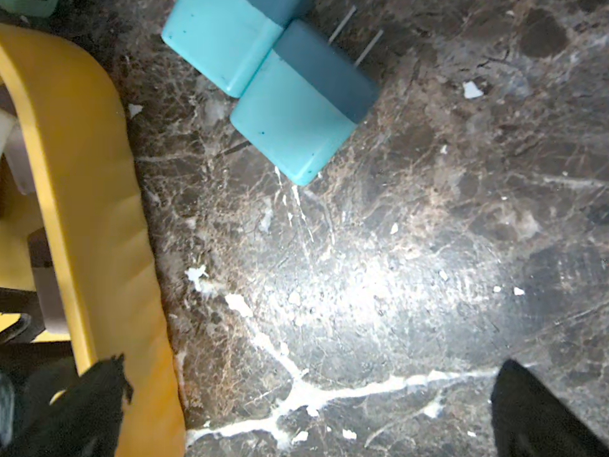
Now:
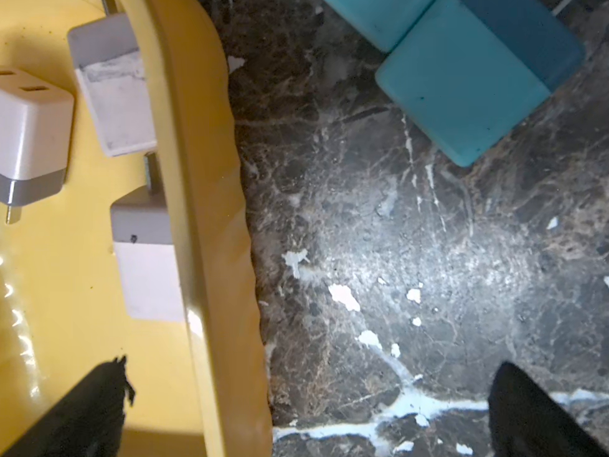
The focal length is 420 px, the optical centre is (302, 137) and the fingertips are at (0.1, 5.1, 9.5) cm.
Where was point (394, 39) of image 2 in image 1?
[240, 88]
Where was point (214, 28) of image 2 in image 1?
[111, 83]
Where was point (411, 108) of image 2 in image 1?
[256, 141]
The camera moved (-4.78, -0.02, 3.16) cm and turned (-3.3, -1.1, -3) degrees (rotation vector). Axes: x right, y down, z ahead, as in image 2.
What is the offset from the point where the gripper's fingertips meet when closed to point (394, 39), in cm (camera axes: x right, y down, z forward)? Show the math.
Same point in image 1: (240, 88)
Lens distortion: small
Without the rotation = (240, 88) rotated by (3.3, 1.1, 3) degrees = (251, 60)
Shift in x = 251 - 394 = -143 px
Pixels from centre = 251 - 302 = -51 px
Depth = (focal length · move right - pixels from centre · move ahead) / shift = (420 · (-4.78) - (-51) · 3.16) / (-143) = (-2007.6 - (-161.16)) / (-143) = -1846.44 / (-143) = 12.9 cm
Right of the camera ≈ 2.8 cm
Down from the camera ≈ -2.8 cm
From the fingertips = (right, down, depth) - fingertips = (2.8, -2.8, 12.9) - (0.1, 5.1, 9.5) = (2.7, -7.9, 3.4) cm
Between the fingers? no
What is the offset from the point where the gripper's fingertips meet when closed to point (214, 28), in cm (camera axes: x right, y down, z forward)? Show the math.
Same point in image 1: (111, 83)
Lens distortion: small
Without the rotation = (111, 83) rotated by (3.3, 1.1, 3) degrees = (123, 49)
Shift in x = 123 - 214 = -91 px
Pixels from centre = 123 - 302 = -179 px
Depth = (focal length · move right - pixels from centre · move ahead) / shift = (420 · (-4.78) - (-179) · 3.16) / (-91) = (-2007.6 - (-565.64)) / (-91) = -1441.96 / (-91) = 15.8 cm
Right of the camera ≈ -3.3 cm
Down from the camera ≈ -3.8 cm
From the fingertips = (right, down, depth) - fingertips = (-3.3, -3.8, 15.8) - (0.1, 5.1, 9.5) = (-3.4, -8.9, 6.3) cm
Between the fingers? no
